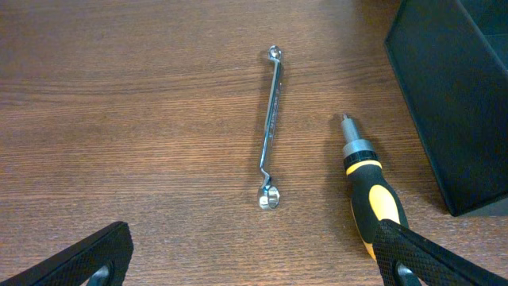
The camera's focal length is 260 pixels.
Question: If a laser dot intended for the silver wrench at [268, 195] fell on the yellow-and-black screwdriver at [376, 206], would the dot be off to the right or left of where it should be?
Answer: right

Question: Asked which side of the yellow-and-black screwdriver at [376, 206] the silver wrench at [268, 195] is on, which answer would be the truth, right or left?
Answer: left

